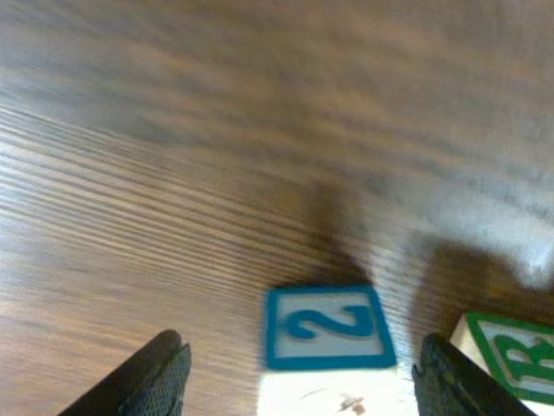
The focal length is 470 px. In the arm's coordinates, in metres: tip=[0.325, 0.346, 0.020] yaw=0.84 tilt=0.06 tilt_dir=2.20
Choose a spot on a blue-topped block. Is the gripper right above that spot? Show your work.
Blue-topped block: pixel (327, 332)
Where the gripper would land: (297, 319)
Offset right in the picture: about 0.007 m
Offset up in the picture: about -0.003 m
Picture right, in the arm's axes = (cos(yaw), sin(yaw)) = (cos(0.84), sin(0.84)) = (0.667, 0.745)
Picture up, in the arm's axes = (-sin(yaw), cos(yaw)) = (-0.745, 0.667)
Move = offset right * picture right + offset up * picture up = 0.007 * (0.667, 0.745) + (-0.003) * (-0.745, 0.667) = (0.007, 0.003) m
Target = tip + move = (0.325, 0.346) + (0.007, 0.003) = (0.332, 0.349) m
Length of the move = sqrt(0.007^2 + 0.003^2) = 0.008 m
Lined up (within 0.02 m)? 0.008 < 0.02, so yes
